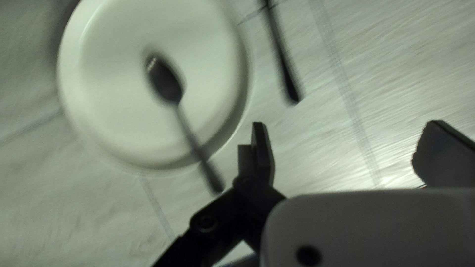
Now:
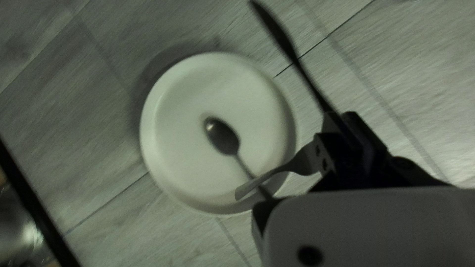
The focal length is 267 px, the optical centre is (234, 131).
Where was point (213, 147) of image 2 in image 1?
[151, 90]
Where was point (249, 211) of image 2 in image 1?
[181, 171]
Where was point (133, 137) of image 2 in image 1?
[49, 62]
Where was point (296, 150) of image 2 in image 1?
[244, 112]
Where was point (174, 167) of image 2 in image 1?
[98, 109]
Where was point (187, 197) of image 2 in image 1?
[109, 147]
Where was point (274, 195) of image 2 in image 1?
[210, 158]
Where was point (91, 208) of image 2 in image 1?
out of view
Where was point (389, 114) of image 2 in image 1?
[343, 91]
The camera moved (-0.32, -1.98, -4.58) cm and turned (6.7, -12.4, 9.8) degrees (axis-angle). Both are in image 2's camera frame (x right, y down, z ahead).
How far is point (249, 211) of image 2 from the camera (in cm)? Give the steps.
Match in image 1: (181, 171)
Lens distortion: small
Without the rotation = (181, 171) rotated by (-6.7, 12.4, -9.8) degrees = (249, 206)
Parallax in y = 206 - 211 = -5 px, too small to triangulate
Depth ≈ 39.9 cm
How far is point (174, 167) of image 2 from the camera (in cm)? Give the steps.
Match in image 1: (98, 109)
Lens distortion: small
Without the rotation = (98, 109) rotated by (-6.7, 12.4, -9.8) degrees = (165, 158)
Parallax in x = 165 - 174 = -9 px, too small to triangulate
Depth ≈ 44.6 cm
